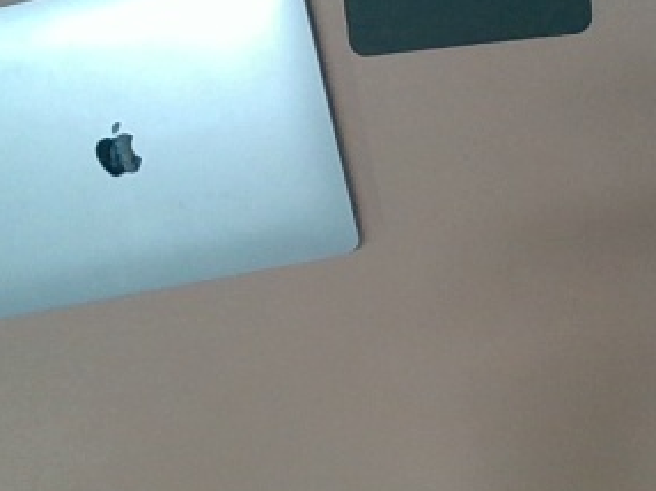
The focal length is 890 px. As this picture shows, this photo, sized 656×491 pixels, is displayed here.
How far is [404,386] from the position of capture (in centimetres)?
66.5

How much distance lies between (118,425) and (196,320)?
10.7 cm

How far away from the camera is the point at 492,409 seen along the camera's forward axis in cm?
66.1

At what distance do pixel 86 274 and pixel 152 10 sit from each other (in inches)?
7.70

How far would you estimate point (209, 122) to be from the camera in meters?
0.621

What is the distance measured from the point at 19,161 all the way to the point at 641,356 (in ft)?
1.526

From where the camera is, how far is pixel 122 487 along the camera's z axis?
71.6 cm

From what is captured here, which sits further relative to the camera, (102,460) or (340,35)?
(102,460)

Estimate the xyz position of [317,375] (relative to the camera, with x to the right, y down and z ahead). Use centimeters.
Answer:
(-0.6, 9.6, 67.1)

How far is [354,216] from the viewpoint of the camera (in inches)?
24.73

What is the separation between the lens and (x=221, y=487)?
2.317 feet

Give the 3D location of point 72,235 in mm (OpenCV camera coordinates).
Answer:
(-180, -8, 660)

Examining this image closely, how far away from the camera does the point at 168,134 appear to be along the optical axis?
628 millimetres

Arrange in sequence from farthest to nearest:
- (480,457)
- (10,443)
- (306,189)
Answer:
(10,443), (480,457), (306,189)

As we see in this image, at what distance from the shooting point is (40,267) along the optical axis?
67.1cm

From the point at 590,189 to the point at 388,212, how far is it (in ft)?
0.470

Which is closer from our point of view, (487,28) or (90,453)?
(487,28)

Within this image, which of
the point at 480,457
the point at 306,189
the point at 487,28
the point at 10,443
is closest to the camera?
the point at 487,28

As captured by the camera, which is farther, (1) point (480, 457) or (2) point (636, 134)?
(1) point (480, 457)

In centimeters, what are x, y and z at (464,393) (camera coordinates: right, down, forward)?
(10.2, 11.0, 66.0)

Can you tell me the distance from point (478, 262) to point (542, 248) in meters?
0.047

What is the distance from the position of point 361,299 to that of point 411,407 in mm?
92

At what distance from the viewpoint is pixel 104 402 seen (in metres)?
0.698
